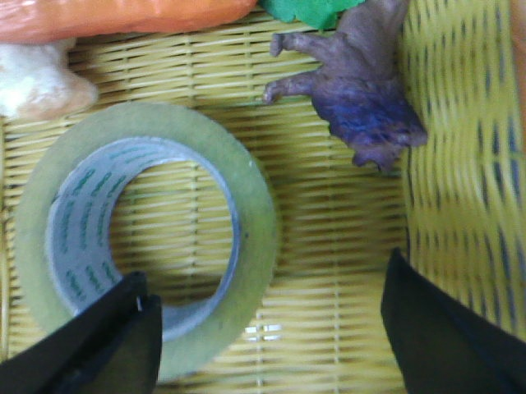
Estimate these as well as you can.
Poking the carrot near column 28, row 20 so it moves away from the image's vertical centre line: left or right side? right
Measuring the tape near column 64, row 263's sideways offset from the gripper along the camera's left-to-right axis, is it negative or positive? negative
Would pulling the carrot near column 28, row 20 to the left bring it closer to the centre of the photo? no
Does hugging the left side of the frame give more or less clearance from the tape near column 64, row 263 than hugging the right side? less
